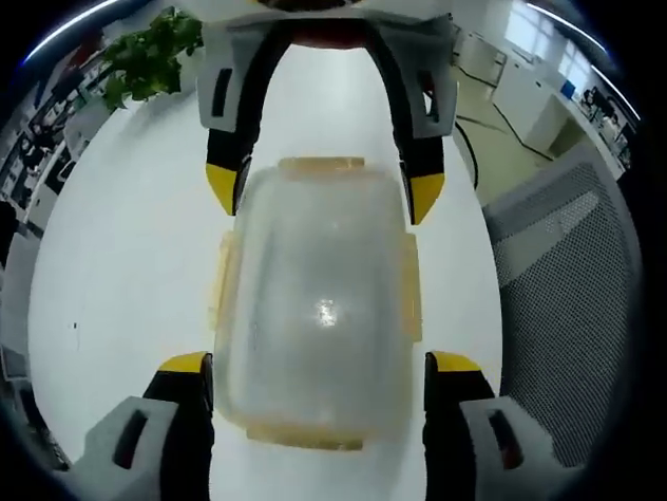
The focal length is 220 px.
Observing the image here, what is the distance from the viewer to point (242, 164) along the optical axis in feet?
0.355

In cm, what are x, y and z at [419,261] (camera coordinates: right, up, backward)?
(8.1, -1.0, -20.0)

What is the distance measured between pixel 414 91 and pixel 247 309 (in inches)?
7.67

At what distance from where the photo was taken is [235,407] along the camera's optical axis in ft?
0.480

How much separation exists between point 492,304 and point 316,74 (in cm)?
49.6

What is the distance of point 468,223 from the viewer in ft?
0.705

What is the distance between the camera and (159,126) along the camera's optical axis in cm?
33.9

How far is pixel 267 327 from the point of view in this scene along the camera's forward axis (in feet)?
0.578

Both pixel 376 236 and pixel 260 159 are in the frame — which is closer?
pixel 376 236

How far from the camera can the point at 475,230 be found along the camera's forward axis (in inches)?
8.32

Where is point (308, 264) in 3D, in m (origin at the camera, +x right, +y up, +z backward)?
(-0.022, -0.013, -0.198)

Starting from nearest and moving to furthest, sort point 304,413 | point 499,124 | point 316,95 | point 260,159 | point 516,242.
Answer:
point 304,413 < point 516,242 < point 260,159 < point 316,95 < point 499,124

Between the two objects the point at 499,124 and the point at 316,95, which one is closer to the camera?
the point at 316,95

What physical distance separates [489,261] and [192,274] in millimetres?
314

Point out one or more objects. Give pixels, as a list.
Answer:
- green plant (149, 55)
- white table (124, 260)
- clear plastic container (320, 302)
- grey mesh office chair (567, 282)

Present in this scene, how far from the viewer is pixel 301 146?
26.2 cm

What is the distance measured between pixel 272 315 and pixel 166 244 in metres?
0.166

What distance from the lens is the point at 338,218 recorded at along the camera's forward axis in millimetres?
217
